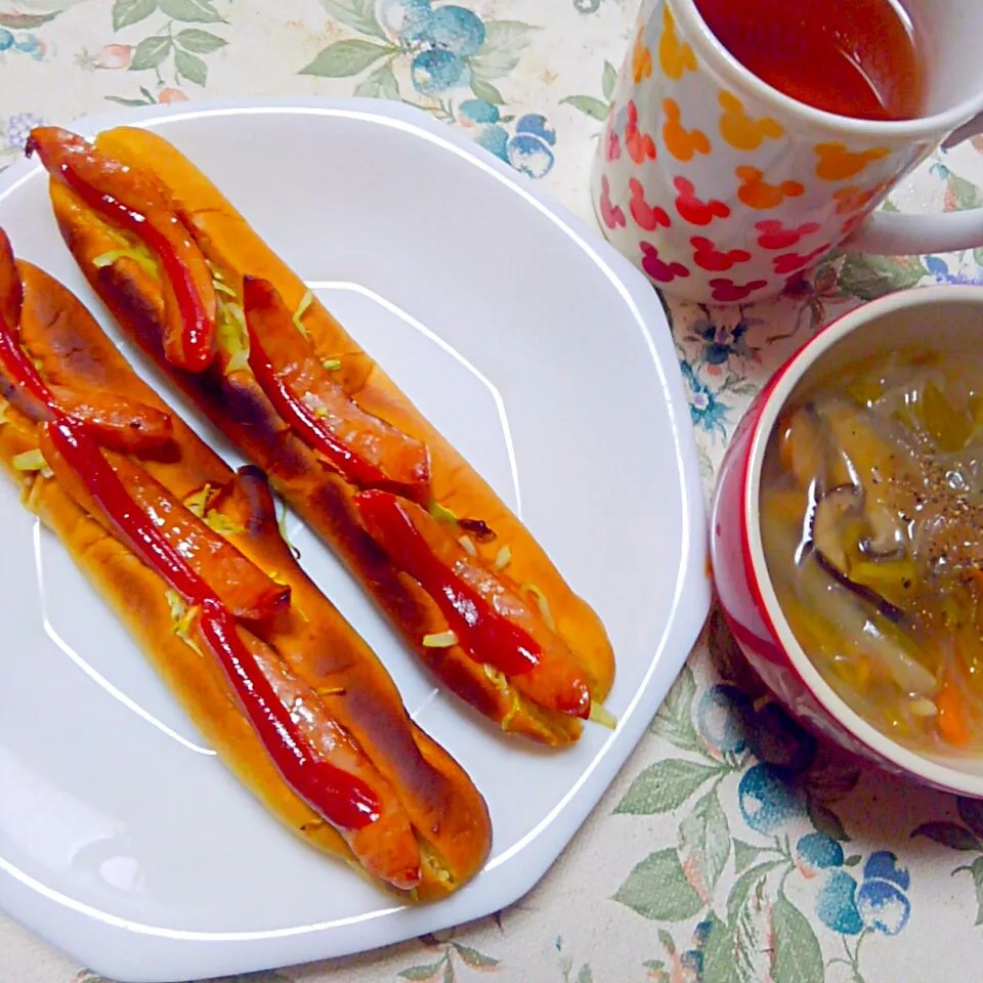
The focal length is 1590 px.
Operator: Give the depth of the hot dog located at (331, 434) relative to the camera. Report lengths in cm. No need to be exact. Number only.
Robot: 38
Operator: How far is the hot dog located at (331, 434) located from pixel (221, 693), in cm? No need to be exact. Number only.
Robot: 7
Operator: How far into the scene is pixel (252, 689), counting from the camera, in cm? No need to be exact. Number only.
Robot: 36
Operator: Report the depth value at pixel (582, 402). Report lengths in cm. No need to be exact. Number only.
Robot: 41
Operator: Please report the distance between the lens and pixel (221, 693). Report lengths in cm. No need to be exact. Number only.
Robot: 37
Operator: Estimate the camera's range to pixel (88, 533). Report lengths in cm. No need to be exact. Number only.
Robot: 38
Operator: how far away is pixel (252, 689) from pixel (88, 533)
Report lengths in cm. No need to be exact. Number only.
Robot: 6
